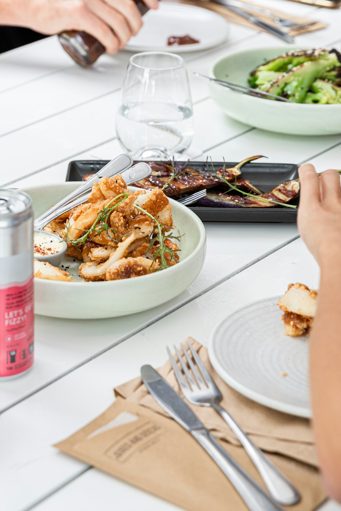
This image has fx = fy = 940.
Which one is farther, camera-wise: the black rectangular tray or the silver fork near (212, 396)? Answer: The black rectangular tray.
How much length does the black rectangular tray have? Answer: 12.2 inches.
